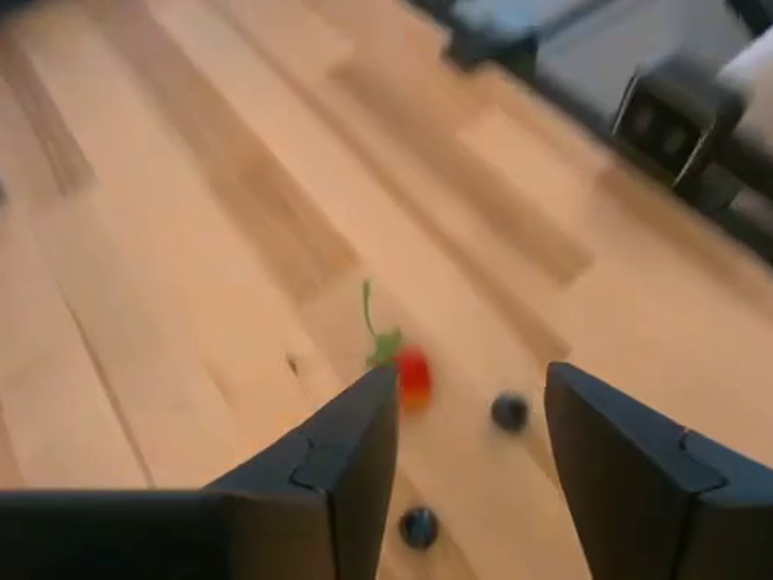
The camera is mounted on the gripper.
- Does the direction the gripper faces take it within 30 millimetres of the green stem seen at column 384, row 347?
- no
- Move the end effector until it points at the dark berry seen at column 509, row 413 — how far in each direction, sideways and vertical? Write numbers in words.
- twenty-one millimetres to the right, sixty-three millimetres down
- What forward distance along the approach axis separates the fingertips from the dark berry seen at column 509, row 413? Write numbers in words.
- eighty-eight millimetres
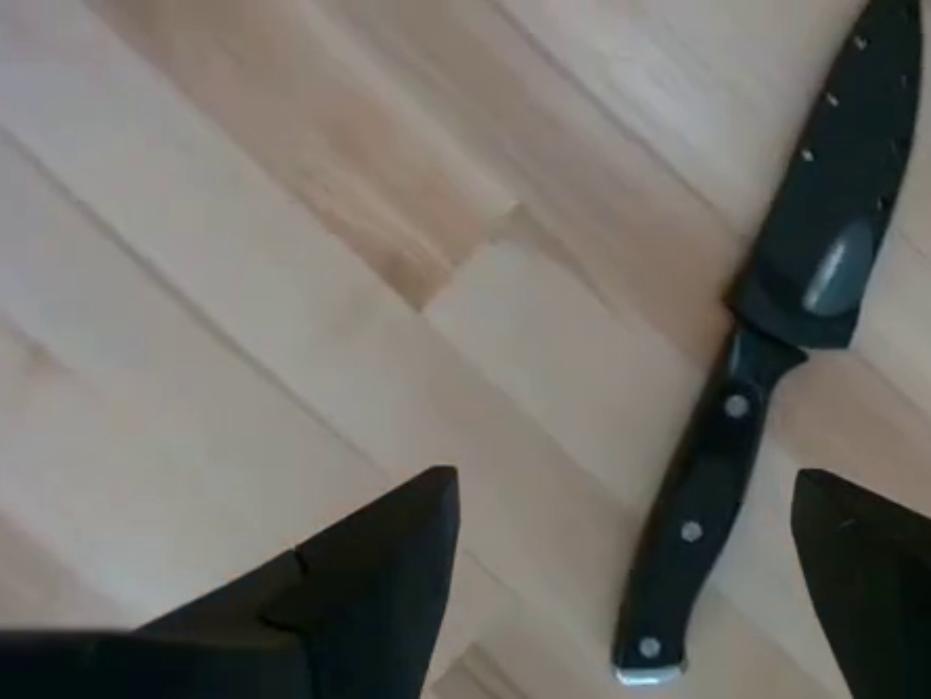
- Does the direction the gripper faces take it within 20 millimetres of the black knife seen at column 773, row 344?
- no
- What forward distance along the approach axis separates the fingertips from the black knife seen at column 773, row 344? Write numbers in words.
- eighty-six millimetres
